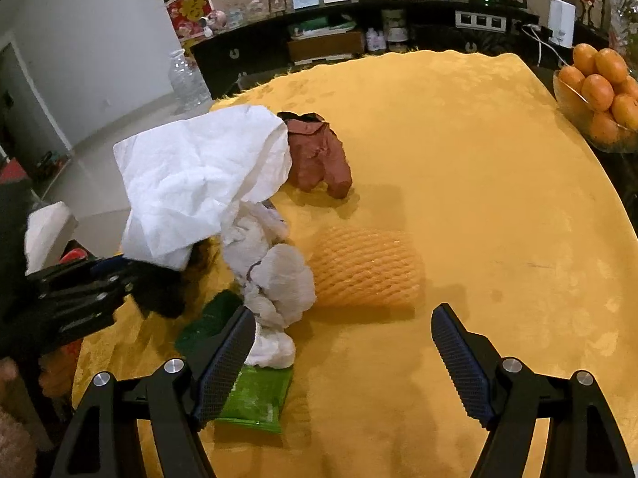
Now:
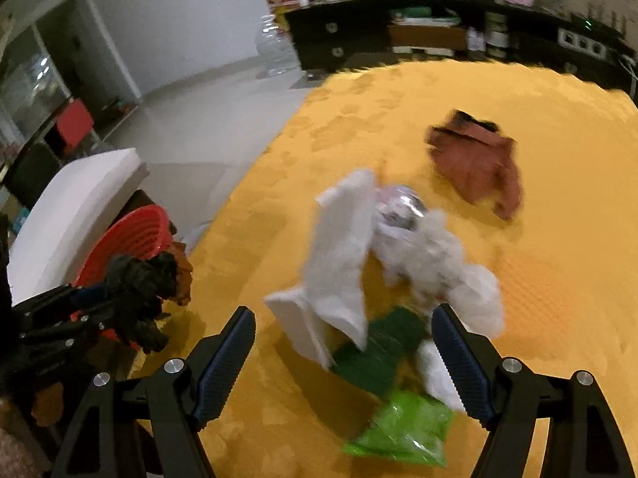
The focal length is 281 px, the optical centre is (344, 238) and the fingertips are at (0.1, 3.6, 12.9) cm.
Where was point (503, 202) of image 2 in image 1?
[329, 182]
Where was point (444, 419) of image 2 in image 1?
[274, 388]
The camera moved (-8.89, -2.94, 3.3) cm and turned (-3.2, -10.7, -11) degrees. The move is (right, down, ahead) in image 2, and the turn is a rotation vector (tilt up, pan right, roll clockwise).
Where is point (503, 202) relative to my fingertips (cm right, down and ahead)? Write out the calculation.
Match in image 1: (329, 182)
Lens distortion: too large to triangulate
Depth ≈ 20.3 cm
Right of the camera ≈ 13.1 cm
Down from the camera ≈ -3.0 cm
From the fingertips = (right, down, depth) − fingertips = (13.1, -3.0, 20.3) − (0.1, 3.6, 12.9) = (13.0, -6.6, 7.4) cm
Between the fingers? no
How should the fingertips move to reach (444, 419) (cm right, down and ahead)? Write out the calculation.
Match in image 1: (274, 388)
Lens distortion: too large to triangulate
Depth ≈ 13.4 cm
Right of the camera ≈ 5.9 cm
Down from the camera ≈ 10.8 cm
From the fingertips = (right, down, depth) − fingertips = (5.9, 10.8, 13.4) − (0.1, 3.6, 12.9) = (5.8, 7.2, 0.5) cm
Between the fingers? no
